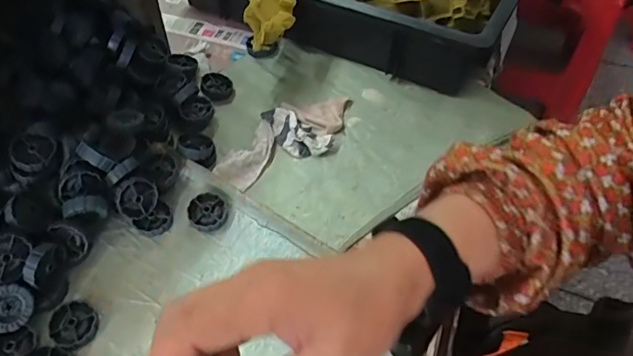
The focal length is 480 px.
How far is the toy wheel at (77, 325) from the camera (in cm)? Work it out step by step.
Edge pixels: (48, 325), (99, 325)
Actual size ≈ 4.3 cm
Size in the image = 99 - 48 = 51 px
Depth = focal length · actual size / size in the image = 480 · 4.3 / 51 = 40.5 cm
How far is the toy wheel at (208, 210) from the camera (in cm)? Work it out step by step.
Edge pixels: (187, 212), (229, 212)
Actual size ≈ 4.2 cm
Size in the image = 229 - 187 = 42 px
Depth = focal length · actual size / size in the image = 480 · 4.2 / 42 = 48.0 cm
